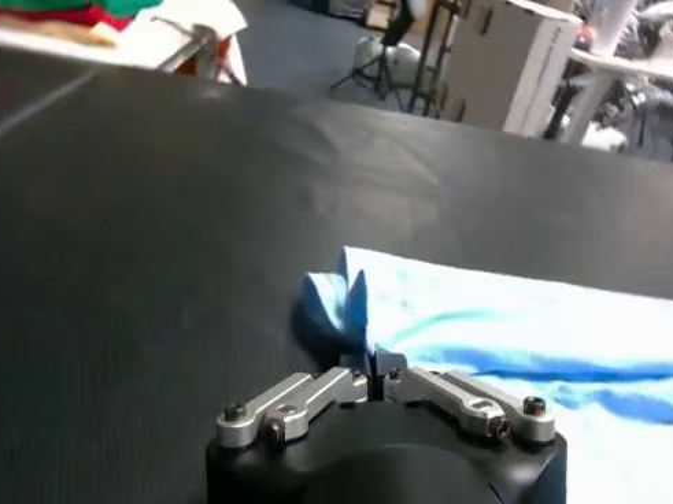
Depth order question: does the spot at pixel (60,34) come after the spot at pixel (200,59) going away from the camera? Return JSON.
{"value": false}
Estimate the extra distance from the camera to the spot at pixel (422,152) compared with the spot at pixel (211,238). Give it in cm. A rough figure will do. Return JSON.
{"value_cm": 14}
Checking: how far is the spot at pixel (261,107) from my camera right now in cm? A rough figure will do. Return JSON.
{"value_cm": 46}
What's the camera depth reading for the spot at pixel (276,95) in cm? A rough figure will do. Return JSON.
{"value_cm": 49}
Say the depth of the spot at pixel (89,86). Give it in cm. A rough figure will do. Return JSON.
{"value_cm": 45}
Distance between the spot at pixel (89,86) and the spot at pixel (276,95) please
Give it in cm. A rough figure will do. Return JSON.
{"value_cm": 18}
